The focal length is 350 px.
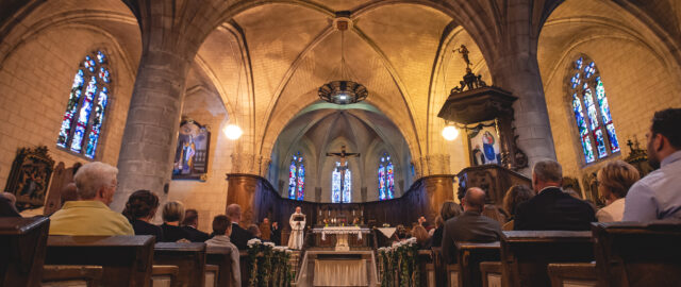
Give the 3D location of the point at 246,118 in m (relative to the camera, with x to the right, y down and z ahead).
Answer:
(-4.04, -1.07, 15.10)

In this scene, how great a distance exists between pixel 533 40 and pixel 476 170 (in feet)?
10.7

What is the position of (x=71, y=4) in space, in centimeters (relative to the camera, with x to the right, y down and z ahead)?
(-753, -389, 988)

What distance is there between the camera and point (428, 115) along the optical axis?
48.9 ft

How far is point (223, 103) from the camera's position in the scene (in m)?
15.0

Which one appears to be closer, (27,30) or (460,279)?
(460,279)

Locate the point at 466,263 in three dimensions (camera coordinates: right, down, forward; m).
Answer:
(1.05, 1.00, 2.93)

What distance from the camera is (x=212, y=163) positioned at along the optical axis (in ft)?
51.2

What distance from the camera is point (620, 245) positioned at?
54.2 inches

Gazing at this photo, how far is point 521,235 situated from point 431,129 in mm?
13289

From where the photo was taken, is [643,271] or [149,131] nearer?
[643,271]

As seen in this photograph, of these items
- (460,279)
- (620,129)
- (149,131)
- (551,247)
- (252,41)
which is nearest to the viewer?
(551,247)

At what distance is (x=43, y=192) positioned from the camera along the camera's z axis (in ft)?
30.6

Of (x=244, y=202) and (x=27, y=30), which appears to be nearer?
(x=27, y=30)

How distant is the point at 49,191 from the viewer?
31.4 ft

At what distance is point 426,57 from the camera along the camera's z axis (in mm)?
13812

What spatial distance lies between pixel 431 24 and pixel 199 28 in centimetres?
798

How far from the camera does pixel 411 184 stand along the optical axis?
62.3ft

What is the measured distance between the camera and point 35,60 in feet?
31.5

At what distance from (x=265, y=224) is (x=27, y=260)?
14.5 metres

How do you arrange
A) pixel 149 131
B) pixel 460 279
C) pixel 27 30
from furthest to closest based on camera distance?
1. pixel 27 30
2. pixel 149 131
3. pixel 460 279

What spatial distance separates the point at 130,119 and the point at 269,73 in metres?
8.46

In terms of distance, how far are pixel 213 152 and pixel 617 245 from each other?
1588cm
